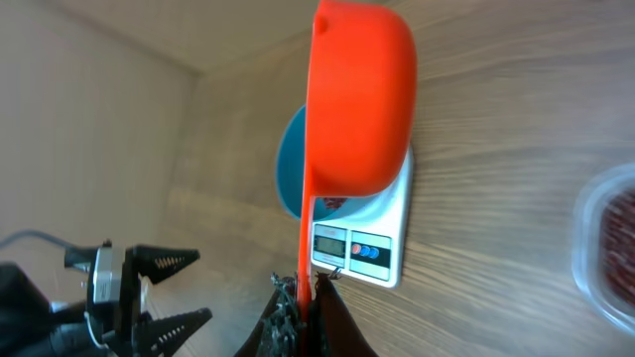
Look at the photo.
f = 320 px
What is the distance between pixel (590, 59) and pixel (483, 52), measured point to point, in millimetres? That's roughly 106 mm.
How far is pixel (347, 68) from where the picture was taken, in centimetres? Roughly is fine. Roughly 8 cm from the viewpoint.
